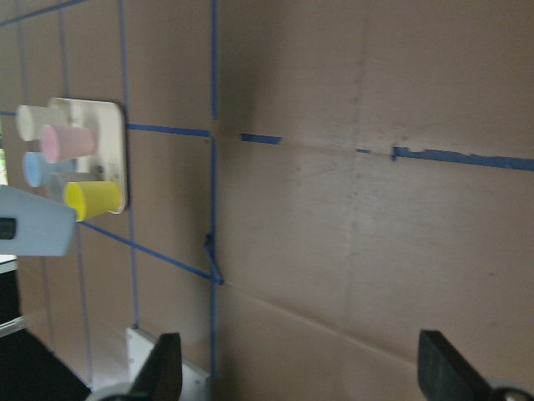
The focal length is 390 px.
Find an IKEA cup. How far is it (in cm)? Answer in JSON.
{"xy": [93, 198], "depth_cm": 72.3}
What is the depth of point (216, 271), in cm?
63.2
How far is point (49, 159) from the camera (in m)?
0.766
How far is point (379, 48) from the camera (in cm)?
40.2
